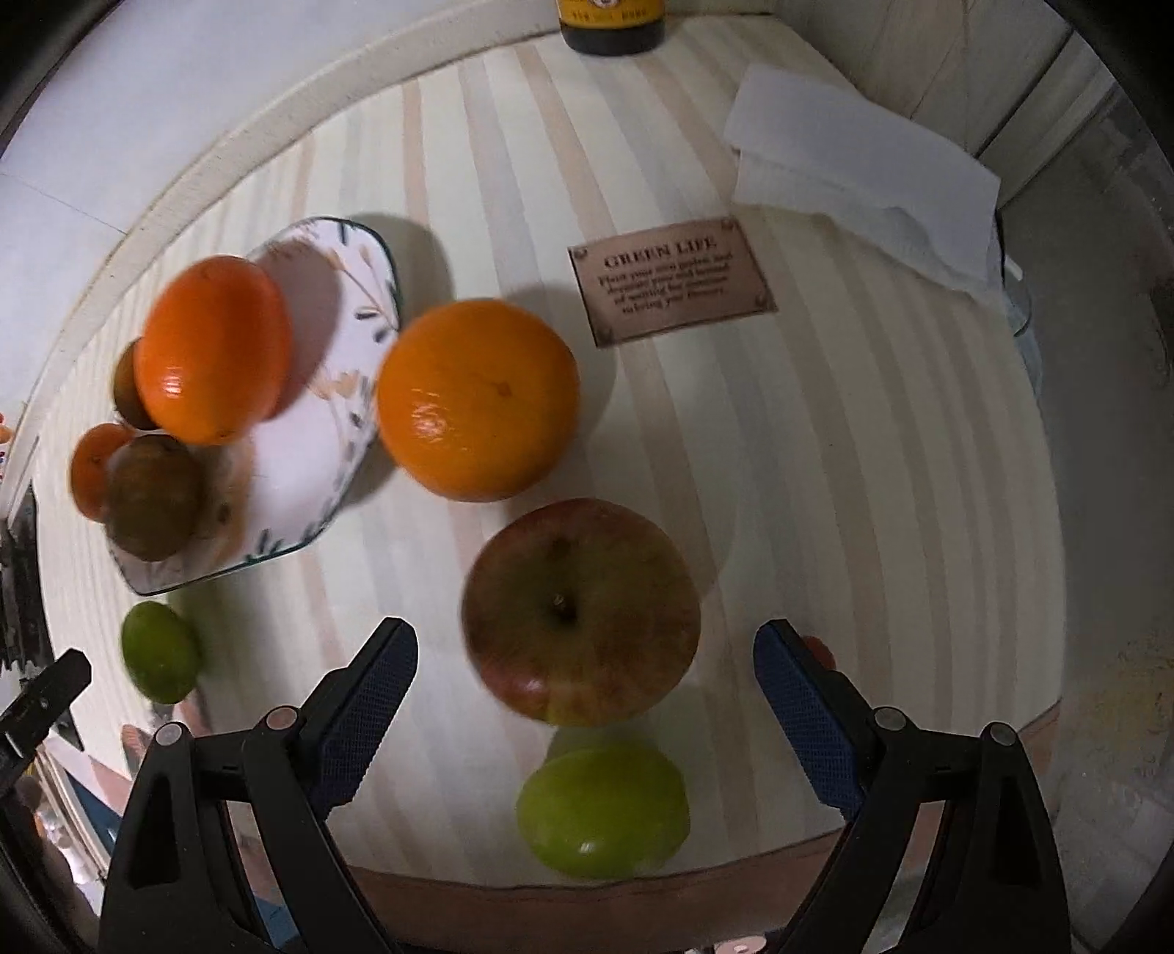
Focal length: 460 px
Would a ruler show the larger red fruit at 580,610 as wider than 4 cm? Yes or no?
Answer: yes
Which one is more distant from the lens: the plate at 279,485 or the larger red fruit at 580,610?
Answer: the plate
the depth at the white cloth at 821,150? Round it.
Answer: 13 cm
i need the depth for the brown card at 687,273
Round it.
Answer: 16 cm
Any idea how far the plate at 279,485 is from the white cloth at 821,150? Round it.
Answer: 28 cm
